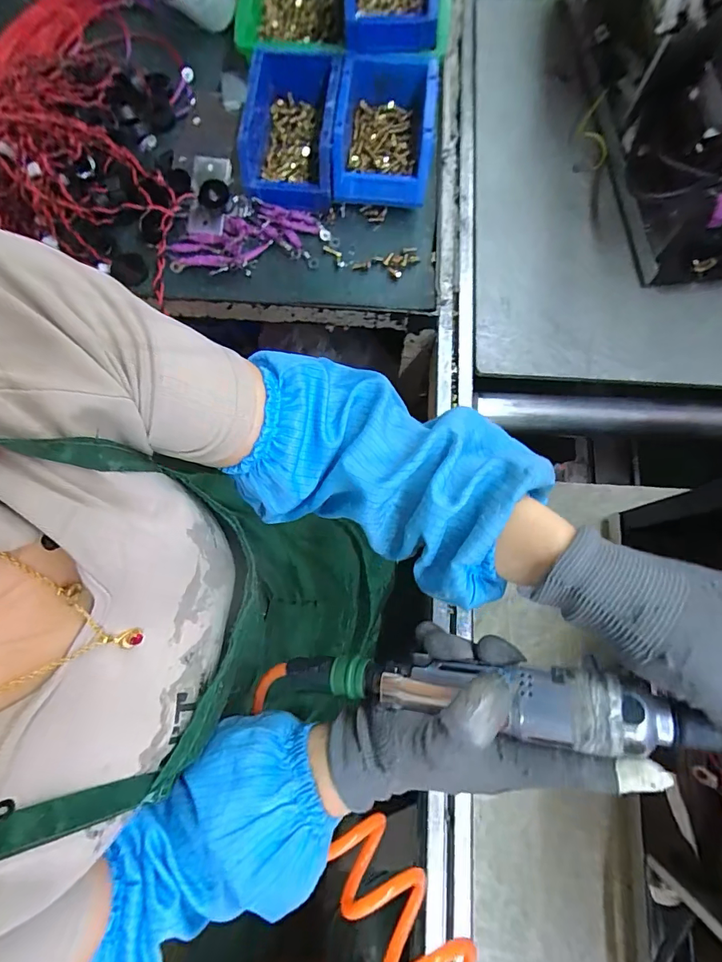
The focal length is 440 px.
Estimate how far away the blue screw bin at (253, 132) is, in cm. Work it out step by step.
Opposite edges: (290, 51), (280, 206)
True span ~ 18.3 cm
Apparent span = sqrt((290 - 280)**2 + (206 - 51)**2) = 155 px
Distance from the camera = focal length * true span / apparent span = 440 * 18.3 / 155 = 51.9 cm
